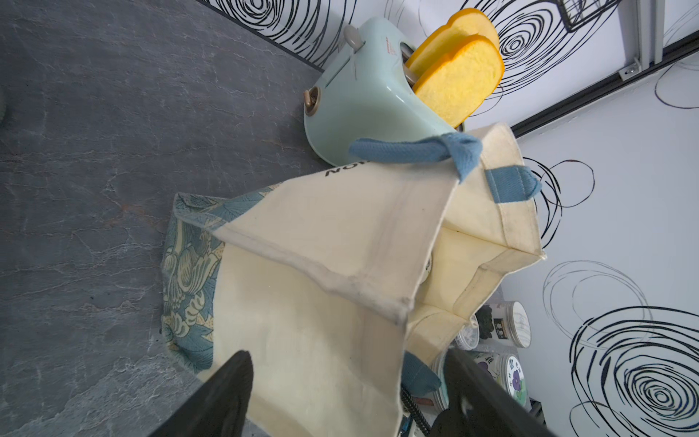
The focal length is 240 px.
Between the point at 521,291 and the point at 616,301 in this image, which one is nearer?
the point at 616,301

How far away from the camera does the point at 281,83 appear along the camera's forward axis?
391 mm

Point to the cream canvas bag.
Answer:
[321, 303]

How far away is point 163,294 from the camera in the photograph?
9.00 inches

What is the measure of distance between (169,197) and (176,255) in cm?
7.2

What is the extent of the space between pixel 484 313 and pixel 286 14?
63.5 cm

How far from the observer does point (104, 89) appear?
0.243 m

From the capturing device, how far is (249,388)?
3.65 inches

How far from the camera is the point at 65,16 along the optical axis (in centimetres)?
23.9

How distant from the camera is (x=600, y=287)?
609 mm

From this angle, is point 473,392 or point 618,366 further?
point 618,366

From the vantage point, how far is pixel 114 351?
7.93 inches

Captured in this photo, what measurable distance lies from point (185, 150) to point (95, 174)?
7.9 centimetres

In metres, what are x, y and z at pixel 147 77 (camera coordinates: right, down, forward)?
(-0.221, -0.148, 0.270)

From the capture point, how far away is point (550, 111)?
69.7cm

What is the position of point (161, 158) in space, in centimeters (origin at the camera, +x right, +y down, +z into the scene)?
(-19.6, -6.2, 25.8)

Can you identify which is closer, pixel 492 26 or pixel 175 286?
pixel 175 286

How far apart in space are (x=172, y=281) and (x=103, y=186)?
104mm
